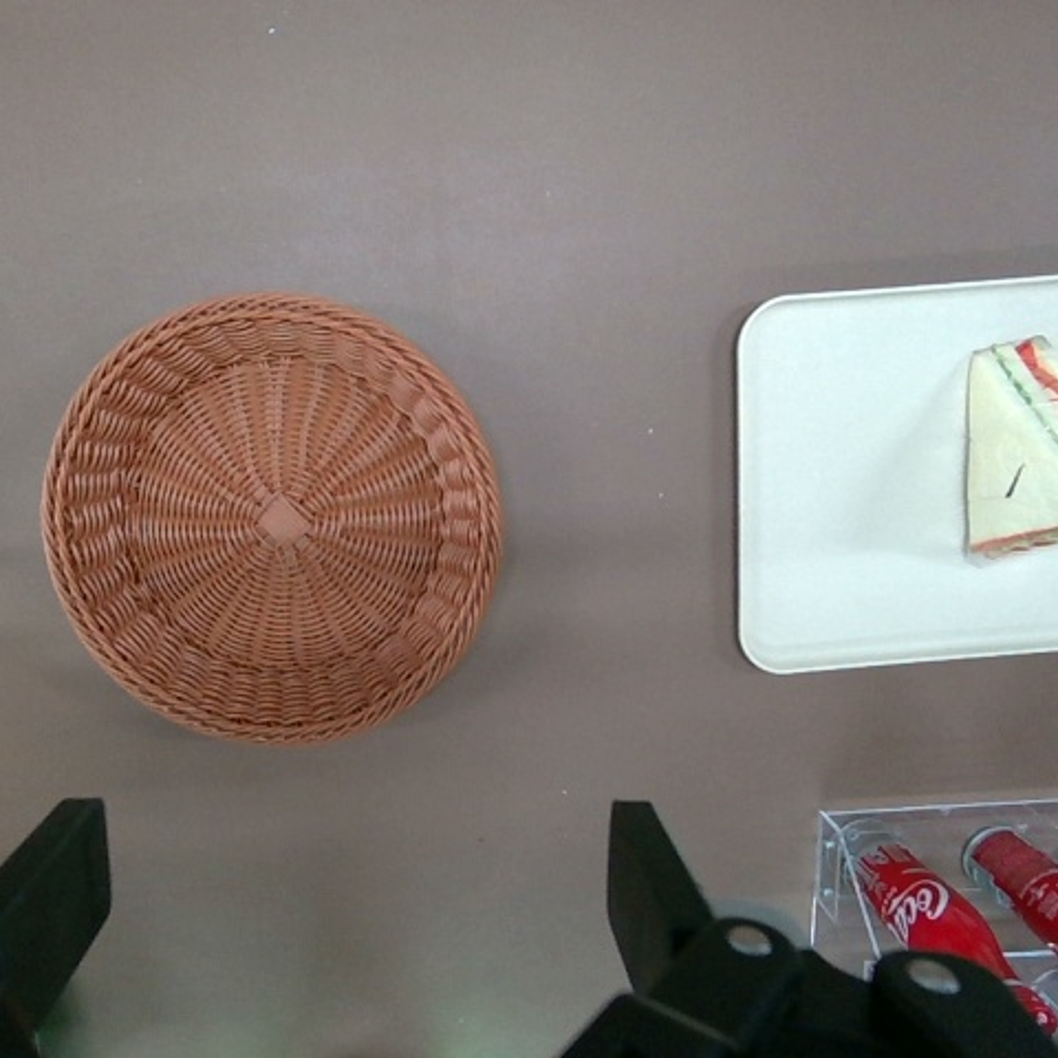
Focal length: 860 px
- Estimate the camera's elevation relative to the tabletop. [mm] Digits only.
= 591
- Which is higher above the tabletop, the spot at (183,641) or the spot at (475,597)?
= spot at (475,597)
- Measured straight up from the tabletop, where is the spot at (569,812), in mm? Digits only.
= 0
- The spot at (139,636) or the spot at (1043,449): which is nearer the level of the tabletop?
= spot at (139,636)
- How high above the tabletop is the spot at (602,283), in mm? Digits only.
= 0
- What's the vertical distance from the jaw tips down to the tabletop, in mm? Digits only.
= 441
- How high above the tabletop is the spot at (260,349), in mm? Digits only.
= 18
